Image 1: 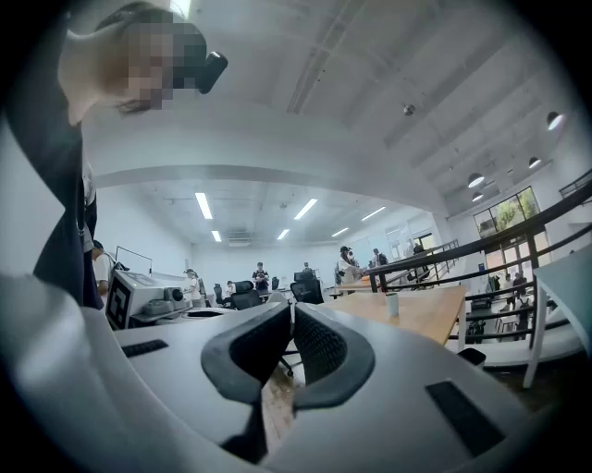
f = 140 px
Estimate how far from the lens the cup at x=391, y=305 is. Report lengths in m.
0.68 m.
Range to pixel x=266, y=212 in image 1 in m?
Close to 5.03 m.
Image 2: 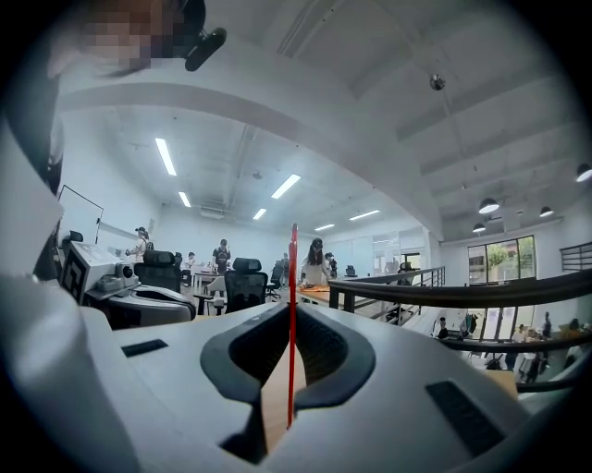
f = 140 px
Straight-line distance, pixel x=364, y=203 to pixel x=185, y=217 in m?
About 7.36 m, straight-line.
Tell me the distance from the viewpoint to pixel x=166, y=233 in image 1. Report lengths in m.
It's roughly 3.73 m from the lens.
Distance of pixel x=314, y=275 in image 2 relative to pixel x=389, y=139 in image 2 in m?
The distance is about 3.19 m.
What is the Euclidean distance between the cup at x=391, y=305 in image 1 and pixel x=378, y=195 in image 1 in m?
~2.19 m
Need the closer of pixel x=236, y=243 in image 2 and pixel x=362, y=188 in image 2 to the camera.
Pixel x=362, y=188 in image 2 is nearer the lens.
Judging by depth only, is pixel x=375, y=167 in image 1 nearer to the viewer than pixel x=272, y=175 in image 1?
nope
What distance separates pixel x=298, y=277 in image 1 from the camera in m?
Looks like 2.30 m.
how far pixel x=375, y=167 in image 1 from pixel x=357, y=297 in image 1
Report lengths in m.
The distance is about 2.35 m.
